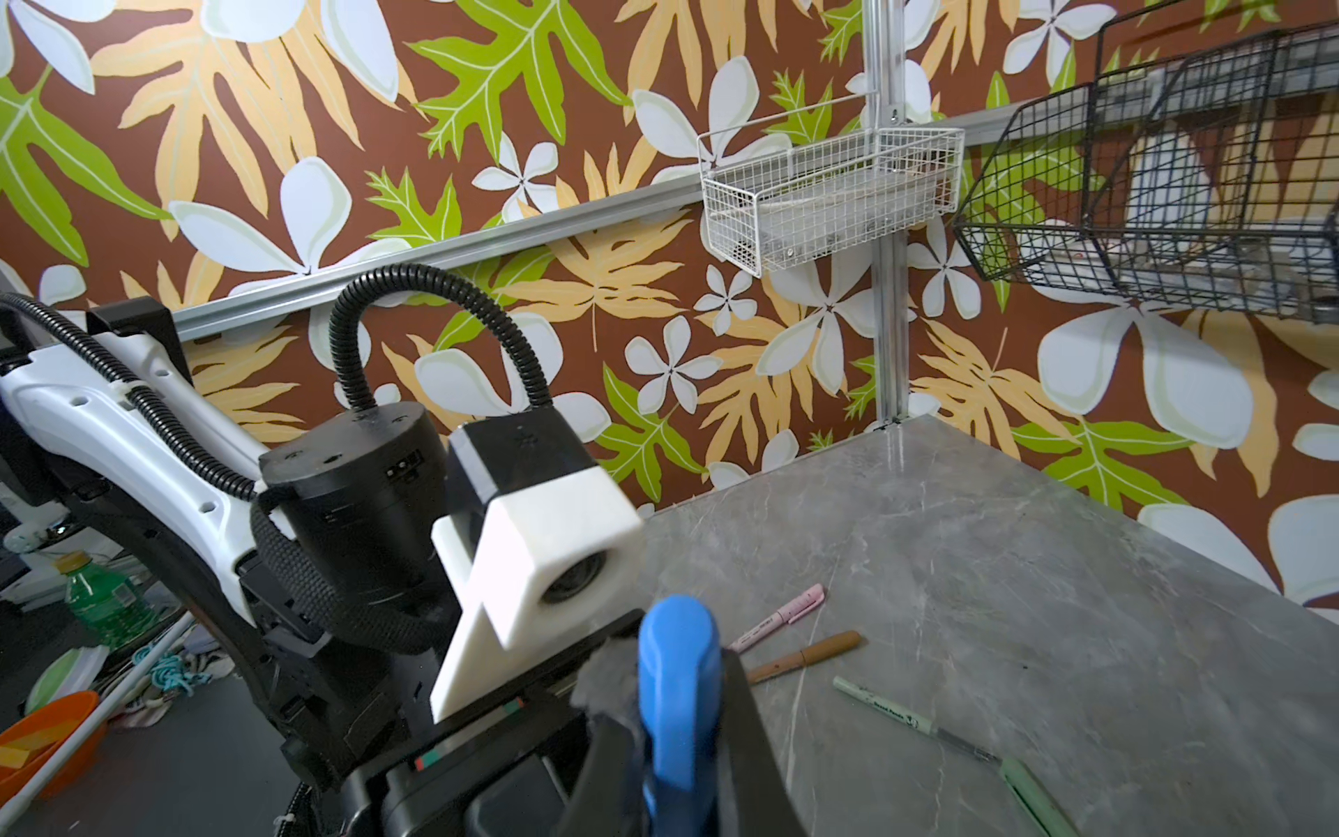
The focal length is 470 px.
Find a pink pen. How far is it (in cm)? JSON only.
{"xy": [811, 597], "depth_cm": 50.6}
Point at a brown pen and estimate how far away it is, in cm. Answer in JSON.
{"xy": [839, 643], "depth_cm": 45.2}
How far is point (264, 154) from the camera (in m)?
0.49
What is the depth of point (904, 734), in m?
0.38
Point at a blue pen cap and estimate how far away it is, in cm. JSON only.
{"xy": [681, 637], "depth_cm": 7.3}
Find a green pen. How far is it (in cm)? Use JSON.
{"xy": [1015, 771], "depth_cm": 33.5}
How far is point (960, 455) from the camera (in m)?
0.66
